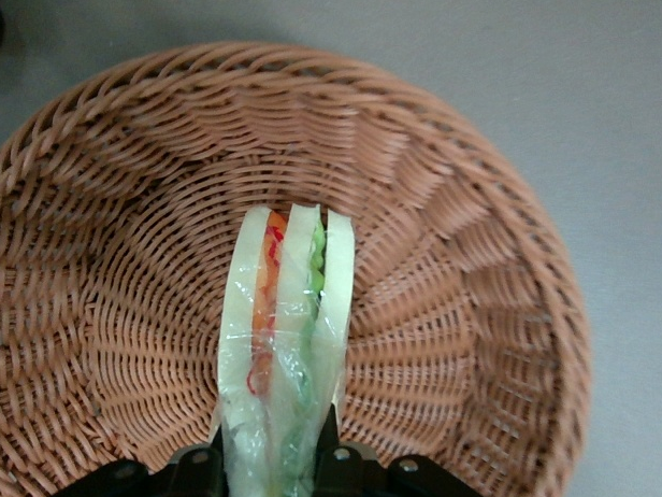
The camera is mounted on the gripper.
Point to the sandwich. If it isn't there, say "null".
<288, 328>

